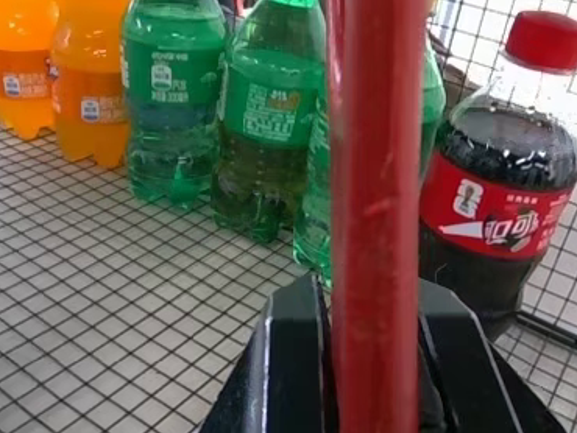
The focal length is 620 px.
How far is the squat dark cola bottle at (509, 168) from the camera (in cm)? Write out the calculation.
Physical size ≈ 5.9 cm
Opposite edges: (437, 136), (569, 196)
Apparent size = √((569 - 437)² + (196 - 136)²) = 145 px
Depth = focal length × physical size / apparent size = 620 × 5.9 / 145 = 25.2 cm
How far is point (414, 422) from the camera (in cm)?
6.1
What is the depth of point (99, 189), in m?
0.39
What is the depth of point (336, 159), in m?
0.06
